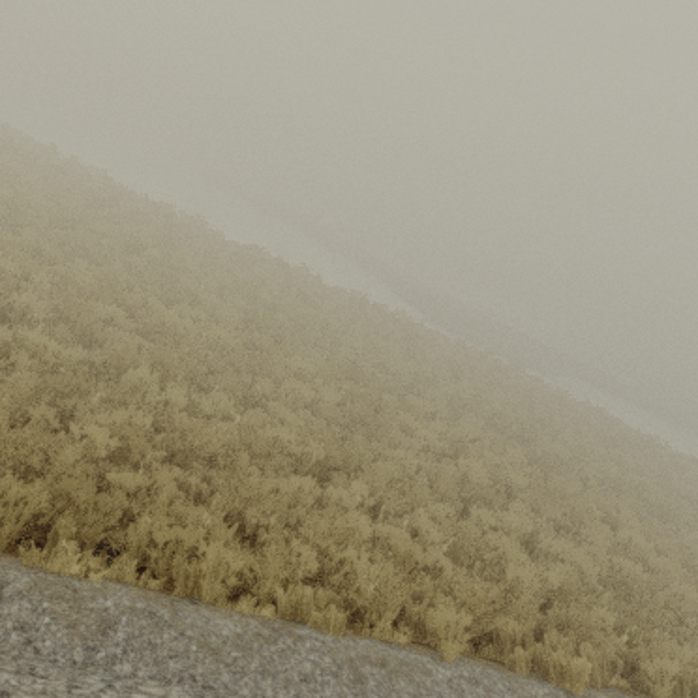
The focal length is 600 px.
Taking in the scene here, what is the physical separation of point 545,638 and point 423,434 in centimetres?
583

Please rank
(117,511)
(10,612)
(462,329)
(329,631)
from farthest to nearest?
(462,329), (117,511), (329,631), (10,612)

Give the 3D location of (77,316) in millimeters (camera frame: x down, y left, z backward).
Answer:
(-495, 4360, -10274)

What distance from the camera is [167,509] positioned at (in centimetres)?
626

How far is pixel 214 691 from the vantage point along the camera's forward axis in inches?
162

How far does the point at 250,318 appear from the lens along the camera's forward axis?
1532 centimetres

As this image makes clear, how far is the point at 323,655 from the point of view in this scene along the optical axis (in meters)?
4.88

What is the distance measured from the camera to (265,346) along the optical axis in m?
13.8

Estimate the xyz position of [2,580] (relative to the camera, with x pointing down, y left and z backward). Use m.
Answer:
(1.62, 2.37, -4.32)

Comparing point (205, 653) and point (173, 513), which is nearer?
point (205, 653)

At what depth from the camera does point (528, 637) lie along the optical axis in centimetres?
672

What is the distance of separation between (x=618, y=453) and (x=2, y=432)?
1971 cm

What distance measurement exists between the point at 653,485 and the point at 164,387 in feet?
52.5

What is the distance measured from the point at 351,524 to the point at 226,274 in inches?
526

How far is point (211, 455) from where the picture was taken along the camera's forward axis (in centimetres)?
782

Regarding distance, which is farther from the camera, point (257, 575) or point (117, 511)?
point (117, 511)

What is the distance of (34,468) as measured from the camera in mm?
6428

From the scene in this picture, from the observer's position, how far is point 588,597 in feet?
27.6

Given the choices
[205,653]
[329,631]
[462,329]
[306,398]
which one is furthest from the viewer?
[462,329]
